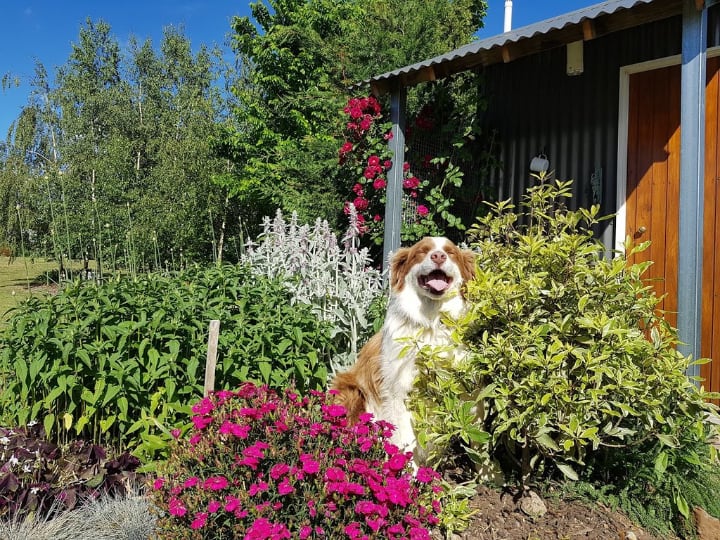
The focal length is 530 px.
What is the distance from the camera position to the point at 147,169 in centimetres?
1354

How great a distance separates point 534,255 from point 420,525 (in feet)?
4.71

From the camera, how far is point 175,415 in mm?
3043

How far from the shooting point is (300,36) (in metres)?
11.8

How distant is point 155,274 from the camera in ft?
13.4

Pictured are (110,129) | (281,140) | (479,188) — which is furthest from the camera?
(110,129)

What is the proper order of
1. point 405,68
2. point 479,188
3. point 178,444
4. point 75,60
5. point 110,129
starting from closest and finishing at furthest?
1. point 178,444
2. point 405,68
3. point 479,188
4. point 110,129
5. point 75,60

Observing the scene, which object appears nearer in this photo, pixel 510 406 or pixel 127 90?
pixel 510 406

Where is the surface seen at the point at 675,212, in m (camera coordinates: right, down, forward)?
(2.62, -0.48, 4.36)

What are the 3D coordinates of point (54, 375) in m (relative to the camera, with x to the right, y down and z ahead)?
(-1.63, 0.56, 2.81)

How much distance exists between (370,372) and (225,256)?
7546mm

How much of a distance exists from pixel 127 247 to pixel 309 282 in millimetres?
2752

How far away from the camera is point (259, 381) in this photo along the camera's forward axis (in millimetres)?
3135

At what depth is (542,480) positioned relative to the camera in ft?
8.76

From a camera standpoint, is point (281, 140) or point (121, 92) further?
point (121, 92)

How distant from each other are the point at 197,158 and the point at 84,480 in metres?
9.98

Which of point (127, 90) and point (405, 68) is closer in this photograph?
point (405, 68)

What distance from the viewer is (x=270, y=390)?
2426 millimetres

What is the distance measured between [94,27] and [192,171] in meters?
13.8

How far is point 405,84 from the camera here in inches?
201

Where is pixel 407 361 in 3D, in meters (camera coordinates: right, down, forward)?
(0.26, 0.49, 2.84)

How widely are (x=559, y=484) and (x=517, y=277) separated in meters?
1.02

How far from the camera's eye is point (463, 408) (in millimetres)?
2355
